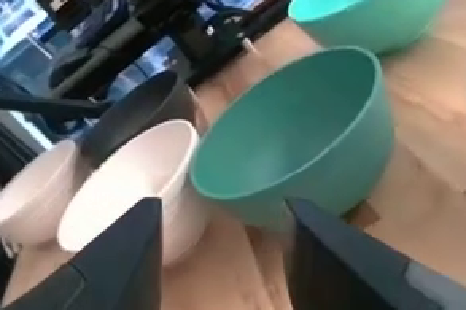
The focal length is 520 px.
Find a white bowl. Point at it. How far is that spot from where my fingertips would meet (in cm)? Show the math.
Where the fingertips would meet: pixel (228, 218), depth: about 10.9 cm
White bowl: pixel (29, 205), depth: about 59.1 cm
Ahead = object depth - fingertip depth = 59.1 - 10.9 = 48.2 cm
Right of the fingertips: about -18.0 cm
Down from the fingertips: about 6.8 cm
Distance = sqrt(ahead^2 + right^2 + down^2) = sqrt(48.2^2 + (-18.0)^2 + 6.8^2) = 51.9 cm
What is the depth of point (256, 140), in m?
0.428
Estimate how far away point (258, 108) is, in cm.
42.9
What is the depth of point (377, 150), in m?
0.316
